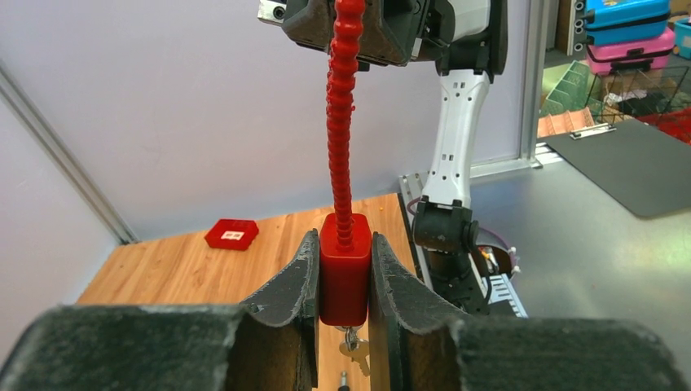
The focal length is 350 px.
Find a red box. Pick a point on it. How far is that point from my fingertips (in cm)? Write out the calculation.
Where the fingertips would meet: at (348, 240), depth ~ 14.9 cm
Red box: at (231, 235), depth ~ 76.8 cm
Ahead = object depth - fingertip depth = 76.8 - 14.9 = 61.9 cm
Right of the fingertips ~ -26.1 cm
Down from the fingertips ~ 6.3 cm
Straight-line distance = sqrt(ahead**2 + right**2 + down**2) = sqrt(61.9**2 + (-26.1)**2 + 6.3**2) = 67.5 cm
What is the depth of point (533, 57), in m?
0.67
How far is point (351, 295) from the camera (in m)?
0.12
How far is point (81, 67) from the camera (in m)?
0.68
